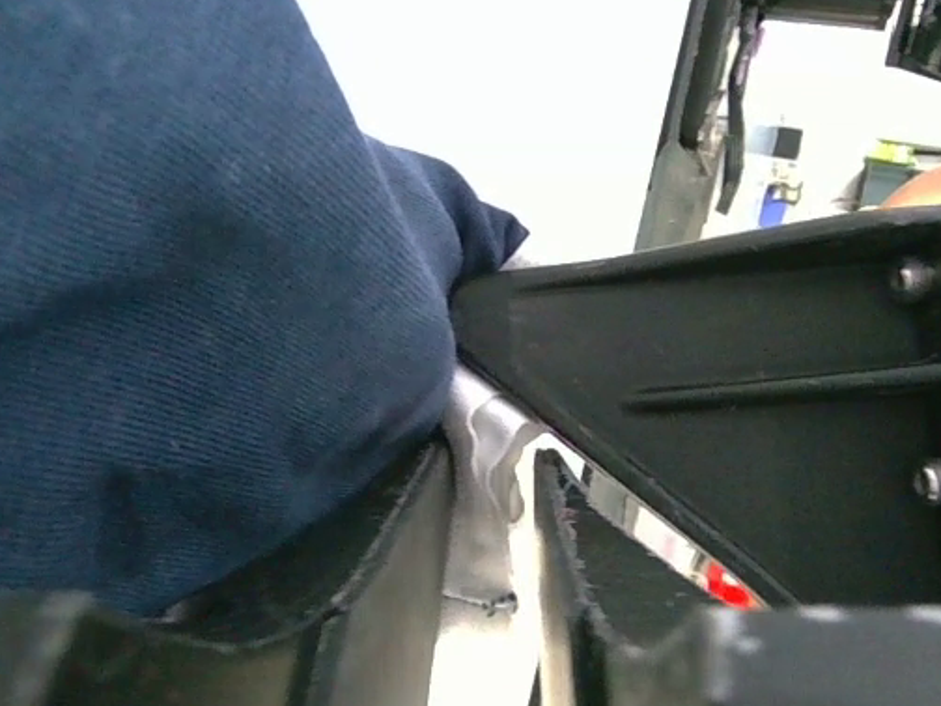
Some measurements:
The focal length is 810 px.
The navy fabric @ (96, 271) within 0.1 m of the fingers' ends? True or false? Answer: true
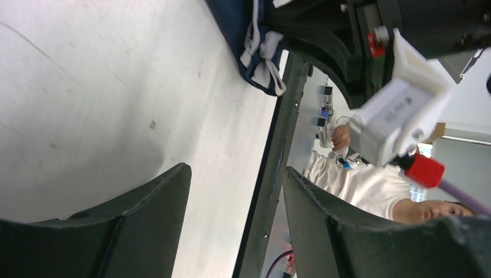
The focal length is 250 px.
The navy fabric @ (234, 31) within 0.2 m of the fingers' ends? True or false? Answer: true
